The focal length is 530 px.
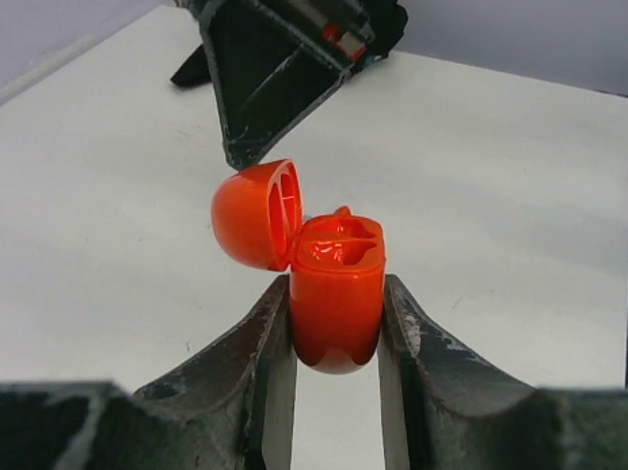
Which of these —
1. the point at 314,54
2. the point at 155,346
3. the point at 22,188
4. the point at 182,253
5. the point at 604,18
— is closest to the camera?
the point at 314,54

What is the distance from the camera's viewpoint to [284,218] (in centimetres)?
11.6

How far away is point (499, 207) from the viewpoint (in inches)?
19.48

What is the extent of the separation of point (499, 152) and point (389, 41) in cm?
20.9

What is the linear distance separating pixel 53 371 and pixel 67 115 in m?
0.34

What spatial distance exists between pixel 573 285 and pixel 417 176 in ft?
0.59

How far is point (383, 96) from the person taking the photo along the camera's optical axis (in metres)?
0.63

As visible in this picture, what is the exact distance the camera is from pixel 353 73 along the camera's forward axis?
66.0cm

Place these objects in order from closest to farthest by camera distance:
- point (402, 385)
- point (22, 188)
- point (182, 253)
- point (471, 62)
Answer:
point (402, 385) < point (182, 253) < point (22, 188) < point (471, 62)

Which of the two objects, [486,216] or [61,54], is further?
[61,54]

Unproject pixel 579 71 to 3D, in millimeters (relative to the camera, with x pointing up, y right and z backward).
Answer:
(224, 363, -691)

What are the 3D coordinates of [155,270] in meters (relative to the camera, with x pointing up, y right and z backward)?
(-0.029, -0.133, -0.456)

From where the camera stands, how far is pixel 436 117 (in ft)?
1.97

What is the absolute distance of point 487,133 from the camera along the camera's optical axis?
57.7 centimetres

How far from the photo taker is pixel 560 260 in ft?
1.47

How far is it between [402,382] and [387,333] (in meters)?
0.03

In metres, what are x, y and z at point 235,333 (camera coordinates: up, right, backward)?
(-0.019, -0.015, -0.103)

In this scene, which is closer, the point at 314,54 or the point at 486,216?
the point at 314,54

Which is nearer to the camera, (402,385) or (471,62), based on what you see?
(402,385)

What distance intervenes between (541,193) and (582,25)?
0.30 metres

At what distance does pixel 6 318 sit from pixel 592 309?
0.46 meters

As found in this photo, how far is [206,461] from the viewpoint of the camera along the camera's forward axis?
0.170 feet

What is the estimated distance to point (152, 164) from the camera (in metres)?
0.56
